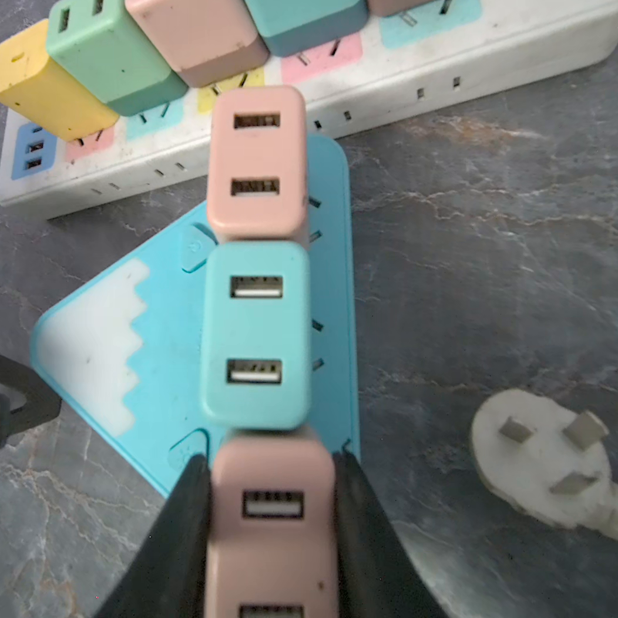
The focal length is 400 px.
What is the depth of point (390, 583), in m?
0.06
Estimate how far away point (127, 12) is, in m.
0.15
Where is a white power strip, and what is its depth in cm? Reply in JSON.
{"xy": [543, 19], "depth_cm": 13.2}
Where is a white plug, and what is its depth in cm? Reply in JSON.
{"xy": [539, 452], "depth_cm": 11.1}
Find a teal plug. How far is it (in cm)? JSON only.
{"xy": [257, 281], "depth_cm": 9.7}
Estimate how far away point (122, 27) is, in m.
0.15
